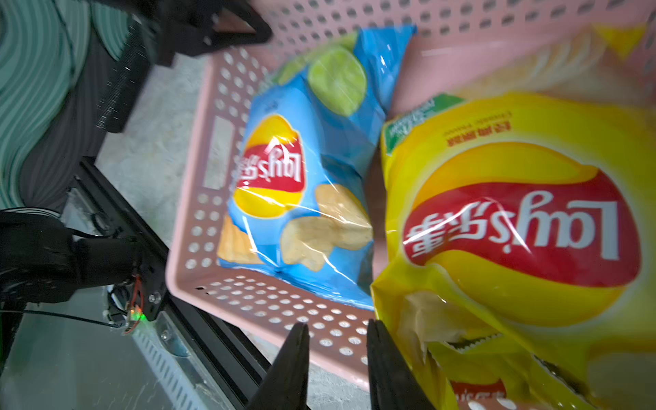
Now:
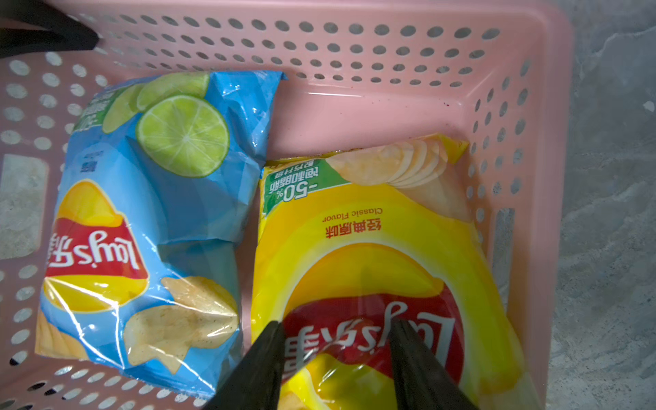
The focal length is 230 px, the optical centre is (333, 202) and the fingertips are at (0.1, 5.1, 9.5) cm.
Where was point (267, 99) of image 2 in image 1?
[399, 52]
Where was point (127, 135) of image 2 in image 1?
[302, 77]
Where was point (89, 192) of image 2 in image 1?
[273, 122]
